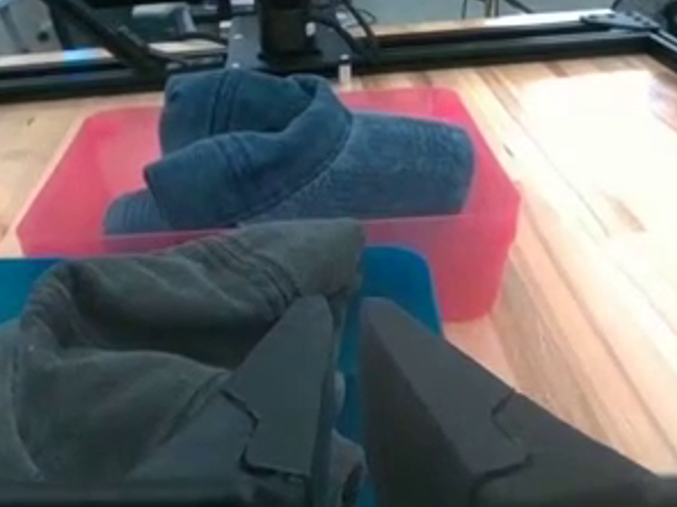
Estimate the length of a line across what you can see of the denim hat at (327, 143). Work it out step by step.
True size ~ 16.6 cm
Edge pixels: (163, 153), (467, 135)
Size in pixels = sqrt((467 - 163)**2 + (153 - 135)**2) = 305 px
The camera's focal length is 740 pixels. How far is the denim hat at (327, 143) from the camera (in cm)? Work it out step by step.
Distance from the camera = focal length * true size / size in pixels = 740 * 16.6 / 305 = 40.3 cm
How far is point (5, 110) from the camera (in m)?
0.748
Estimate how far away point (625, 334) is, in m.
0.375
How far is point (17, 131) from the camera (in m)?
0.700
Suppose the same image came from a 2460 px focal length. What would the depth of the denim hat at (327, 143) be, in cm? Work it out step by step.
Distance from the camera = focal length * true size / size in pixels = 2460 * 16.6 / 305 = 133.9 cm
